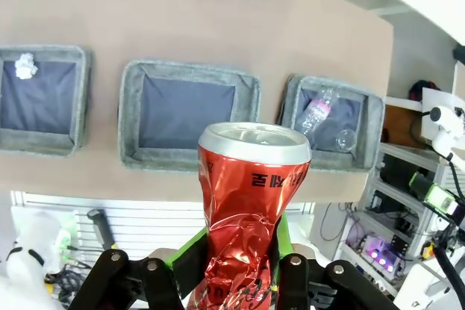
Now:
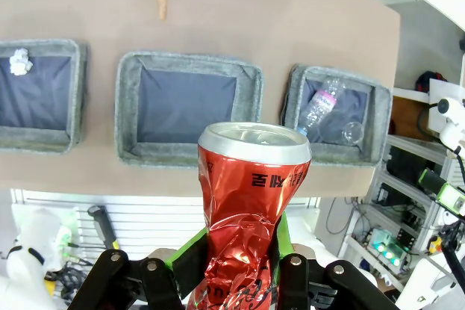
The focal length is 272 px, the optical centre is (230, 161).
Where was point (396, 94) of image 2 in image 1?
[389, 103]
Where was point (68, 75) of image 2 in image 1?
[72, 80]
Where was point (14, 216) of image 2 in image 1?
[14, 218]
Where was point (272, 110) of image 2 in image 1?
[268, 118]
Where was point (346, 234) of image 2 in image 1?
[340, 241]
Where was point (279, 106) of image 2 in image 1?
[276, 114]
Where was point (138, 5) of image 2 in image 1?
[142, 15]
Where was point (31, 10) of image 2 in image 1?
[37, 15]
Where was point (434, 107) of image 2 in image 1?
[426, 116]
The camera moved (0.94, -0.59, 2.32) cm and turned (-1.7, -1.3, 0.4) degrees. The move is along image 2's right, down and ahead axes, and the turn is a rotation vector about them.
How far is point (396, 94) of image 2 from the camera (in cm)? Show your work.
In image 1: (389, 103)
Lens distortion: too large to triangulate
Depth by eye ≈ 150.2 cm
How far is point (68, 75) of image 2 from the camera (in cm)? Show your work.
In image 1: (72, 80)
Lens distortion: too large to triangulate
Depth by eye ≈ 48.2 cm
